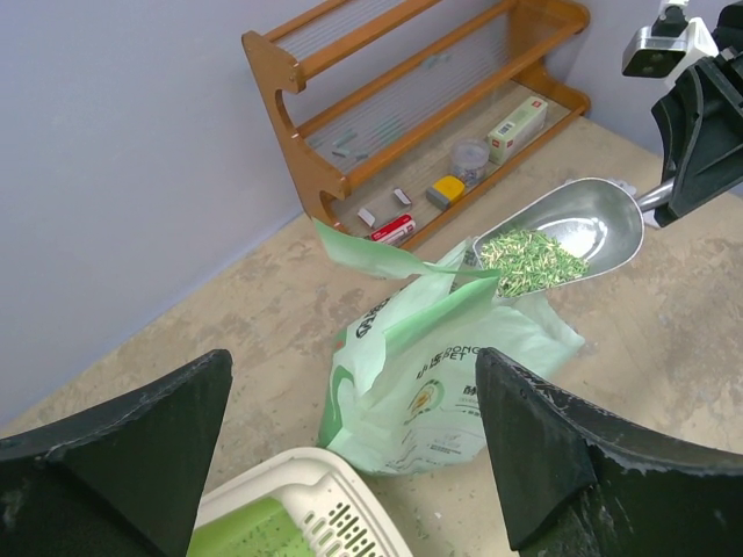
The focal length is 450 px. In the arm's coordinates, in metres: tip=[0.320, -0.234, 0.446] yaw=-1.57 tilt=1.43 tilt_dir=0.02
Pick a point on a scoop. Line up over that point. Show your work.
Scoop: at (575, 232)
Spot straight below the gripper: (423, 519)
Offset right in the picture ≈ 0.158 m
Offset up in the picture ≈ 0.192 m
Picture right, in the arm's axes = (cos(yaw), sin(yaw)) = (cos(-1.57), sin(-1.57)) = (0.001, -1.000)
Picture up, in the arm's axes = (-sin(yaw), cos(yaw)) = (1.000, 0.001)
Move = offset right * picture right + offset up * picture up = 0.158 * (0.001, -1.000) + 0.192 * (1.000, 0.001) = (0.192, -0.158) m
Target = tip + move = (0.320, -0.234) + (0.192, -0.158) = (0.512, -0.392) m
Distance to move = sqrt(0.192^2 + (-0.158)^2) = 0.249 m
Lined up to begin with (within 0.02 m)? 0.249 >= 0.02, so no
